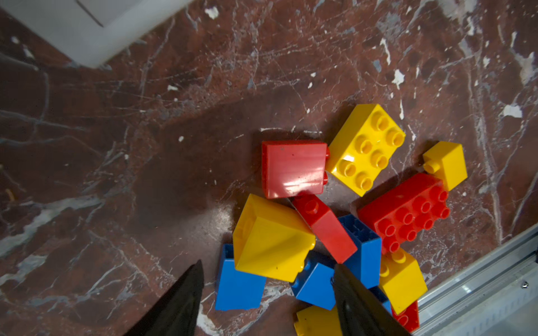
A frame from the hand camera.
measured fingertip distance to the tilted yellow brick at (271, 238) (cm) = 2
